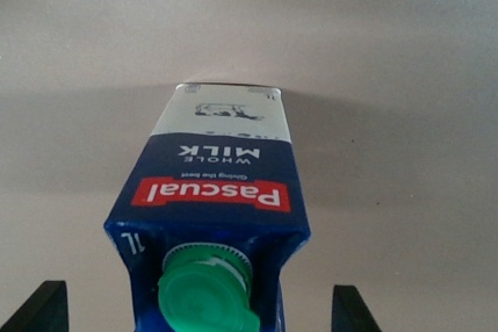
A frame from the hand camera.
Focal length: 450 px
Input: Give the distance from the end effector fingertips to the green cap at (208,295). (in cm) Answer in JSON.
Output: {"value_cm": 3.4}
